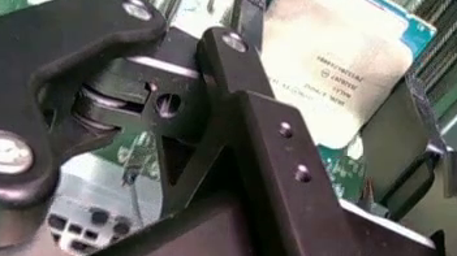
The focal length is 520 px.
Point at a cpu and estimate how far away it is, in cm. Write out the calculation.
Position in the image: (341, 48)
Opposite edges: (265, 15), (387, 93)
Apparent span = sqrt((387 - 265)**2 + (93 - 15)**2) = 145 px
Actual span ~ 3.8 cm
Distance from the camera = focal length * actual span / apparent span = 520 * 3.8 / 145 = 13.6 cm
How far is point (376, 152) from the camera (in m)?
0.14
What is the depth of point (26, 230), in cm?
6.2
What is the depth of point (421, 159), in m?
0.12
